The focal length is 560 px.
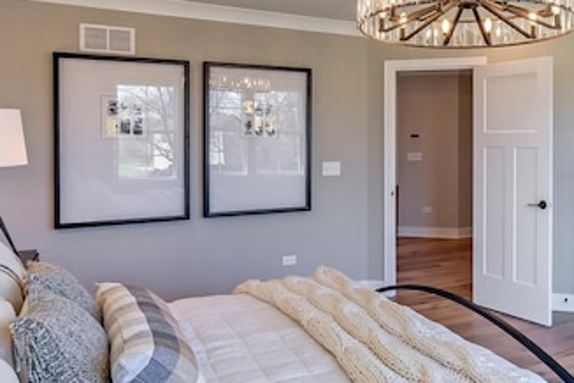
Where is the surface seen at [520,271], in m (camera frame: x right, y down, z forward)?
(1.88, 0.65, 4.29)

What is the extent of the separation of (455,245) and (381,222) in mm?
2888

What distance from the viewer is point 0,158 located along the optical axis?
9.98ft

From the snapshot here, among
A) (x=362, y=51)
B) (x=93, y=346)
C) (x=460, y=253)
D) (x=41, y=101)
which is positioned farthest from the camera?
(x=460, y=253)

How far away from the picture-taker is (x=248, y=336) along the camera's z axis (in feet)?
7.30

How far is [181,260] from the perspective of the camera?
14.6 ft

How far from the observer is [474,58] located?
451 cm

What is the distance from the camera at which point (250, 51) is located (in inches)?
178

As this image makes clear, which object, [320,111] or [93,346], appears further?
[320,111]

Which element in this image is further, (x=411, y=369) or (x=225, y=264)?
(x=225, y=264)

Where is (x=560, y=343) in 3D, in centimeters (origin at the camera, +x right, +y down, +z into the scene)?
(193, 107, 372)

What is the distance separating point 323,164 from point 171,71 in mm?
1440

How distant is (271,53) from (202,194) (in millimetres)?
1257

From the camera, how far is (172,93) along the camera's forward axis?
430 centimetres

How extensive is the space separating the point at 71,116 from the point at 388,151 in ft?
8.36

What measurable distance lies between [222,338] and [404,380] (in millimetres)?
821

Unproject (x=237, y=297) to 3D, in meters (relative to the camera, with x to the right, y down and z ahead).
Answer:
(-0.22, 0.51, 2.81)

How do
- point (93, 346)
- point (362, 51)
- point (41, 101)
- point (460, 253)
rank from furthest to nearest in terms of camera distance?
point (460, 253), point (362, 51), point (41, 101), point (93, 346)

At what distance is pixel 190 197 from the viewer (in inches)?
173

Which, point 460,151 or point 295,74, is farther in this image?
point 460,151

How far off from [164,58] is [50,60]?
2.41ft

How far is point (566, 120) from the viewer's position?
4.30 m

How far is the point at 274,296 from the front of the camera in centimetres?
260
